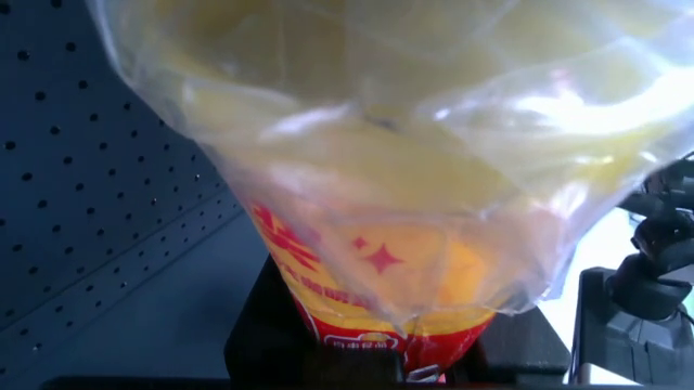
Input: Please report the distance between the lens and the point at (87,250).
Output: Roughly 375 millimetres
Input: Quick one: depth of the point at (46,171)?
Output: Roughly 311 millimetres
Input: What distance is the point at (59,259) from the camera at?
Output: Roughly 355 millimetres
